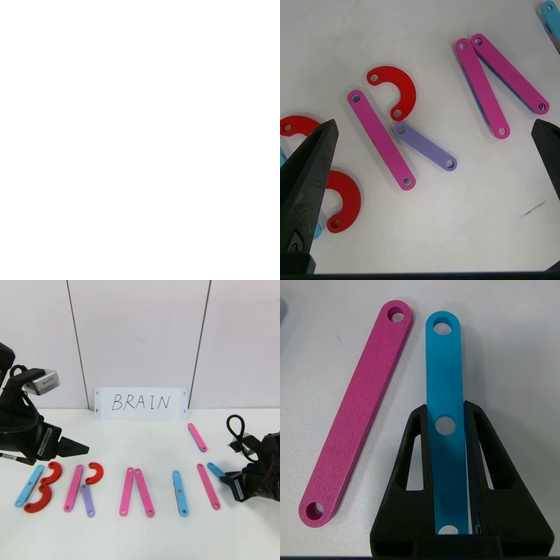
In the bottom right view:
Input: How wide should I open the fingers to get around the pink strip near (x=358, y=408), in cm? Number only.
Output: 2.0
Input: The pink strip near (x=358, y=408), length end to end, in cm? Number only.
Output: 12.8
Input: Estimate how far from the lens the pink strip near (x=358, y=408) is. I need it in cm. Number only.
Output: 13.5
